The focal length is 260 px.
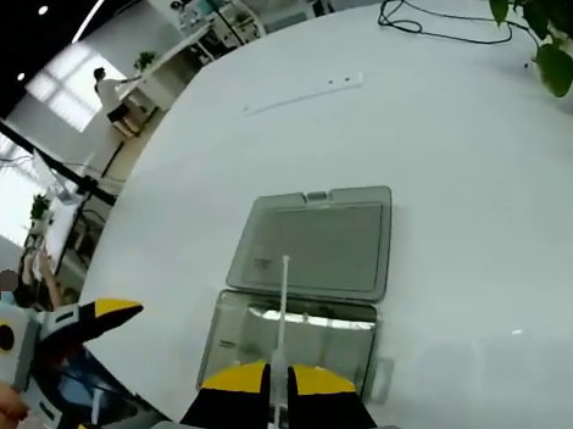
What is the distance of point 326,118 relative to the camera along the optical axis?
0.386m

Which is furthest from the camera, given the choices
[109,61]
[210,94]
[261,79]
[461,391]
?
[109,61]

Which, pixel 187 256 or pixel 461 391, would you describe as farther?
pixel 187 256

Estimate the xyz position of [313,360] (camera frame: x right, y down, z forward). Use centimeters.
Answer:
(2.7, 13.5, 21.2)

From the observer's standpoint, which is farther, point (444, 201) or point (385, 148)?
point (385, 148)

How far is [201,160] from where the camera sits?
0.507 metres

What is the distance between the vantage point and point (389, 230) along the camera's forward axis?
8.34 inches

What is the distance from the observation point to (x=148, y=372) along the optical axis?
0.967 ft

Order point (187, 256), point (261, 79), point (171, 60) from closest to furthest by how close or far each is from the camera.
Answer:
point (187, 256) → point (261, 79) → point (171, 60)

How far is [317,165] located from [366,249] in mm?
154

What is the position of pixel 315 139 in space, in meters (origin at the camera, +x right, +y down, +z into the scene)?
(0.042, -0.112, 0.371)

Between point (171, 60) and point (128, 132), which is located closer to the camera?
point (171, 60)

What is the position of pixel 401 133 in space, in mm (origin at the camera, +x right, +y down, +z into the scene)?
(149, -110, 303)

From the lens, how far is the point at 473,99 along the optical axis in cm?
27.5

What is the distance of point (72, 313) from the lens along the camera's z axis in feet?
0.548

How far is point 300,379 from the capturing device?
0.286 feet

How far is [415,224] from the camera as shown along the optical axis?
23.6cm

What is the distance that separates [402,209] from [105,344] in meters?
0.576

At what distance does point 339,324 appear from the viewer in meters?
0.220

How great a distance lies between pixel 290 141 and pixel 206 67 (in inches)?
35.44

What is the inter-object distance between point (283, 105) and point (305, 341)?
0.415 metres

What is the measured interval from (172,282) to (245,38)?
4001mm

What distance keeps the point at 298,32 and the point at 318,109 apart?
547 millimetres
